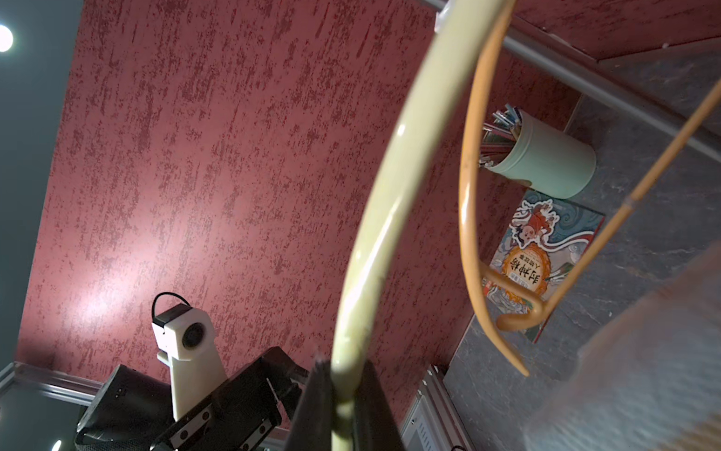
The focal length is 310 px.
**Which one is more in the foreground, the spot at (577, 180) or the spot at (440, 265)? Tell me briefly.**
The spot at (577, 180).

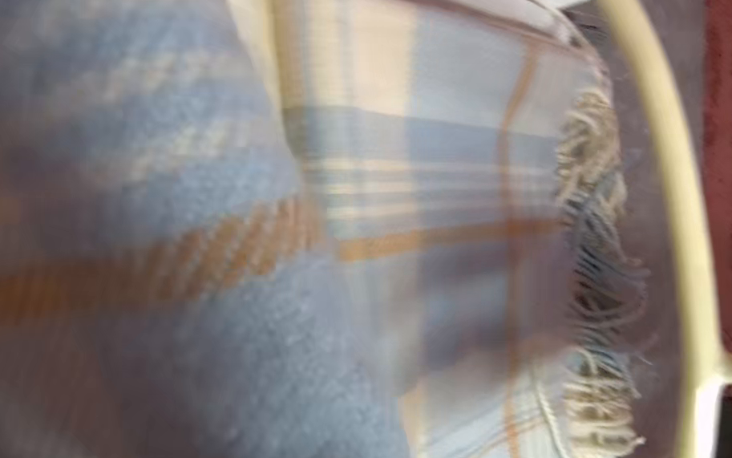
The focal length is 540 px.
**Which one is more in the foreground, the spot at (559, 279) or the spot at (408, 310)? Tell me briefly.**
The spot at (408, 310).

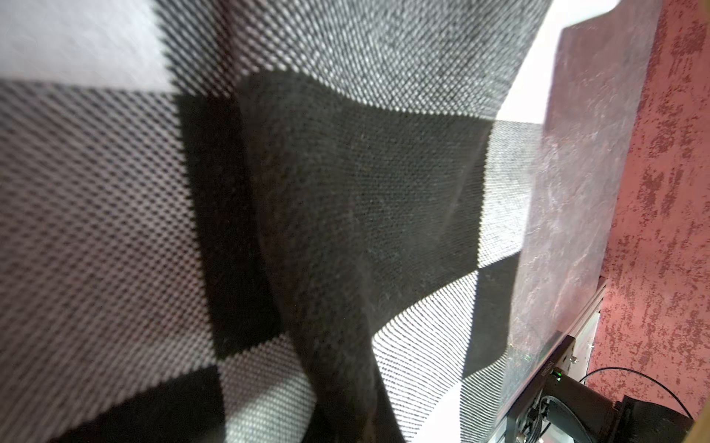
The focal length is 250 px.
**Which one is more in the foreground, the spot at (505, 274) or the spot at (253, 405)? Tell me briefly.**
The spot at (253, 405).

